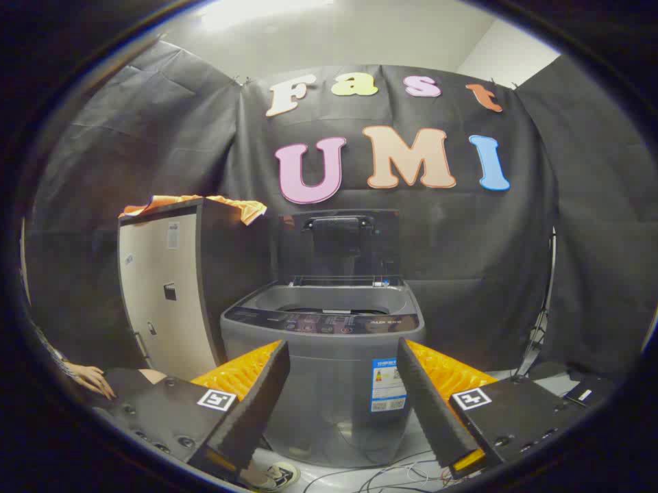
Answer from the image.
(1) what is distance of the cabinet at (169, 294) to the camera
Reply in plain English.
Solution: The range from the camera to the cabinet at (169, 294) is 35.9 centimetres.
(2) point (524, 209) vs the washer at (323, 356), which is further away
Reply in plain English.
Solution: Between point (524, 209) and the washer at (323, 356), the one lying at greater depth is point (524, 209).
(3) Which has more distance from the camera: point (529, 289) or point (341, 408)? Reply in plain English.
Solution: From the camera's viewpoint, the farther of point (341, 408) and point (529, 289) is point (529, 289).
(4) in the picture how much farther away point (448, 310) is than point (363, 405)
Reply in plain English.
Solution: The camera's distance to point (448, 310) is greater than its distance to point (363, 405) by 40.6 centimetres.
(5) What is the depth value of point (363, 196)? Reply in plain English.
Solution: Point (363, 196) lies at roughly 77.0 centimetres from the camera.
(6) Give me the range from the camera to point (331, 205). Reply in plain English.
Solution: The depth of point (331, 205) is 81.1 centimetres.
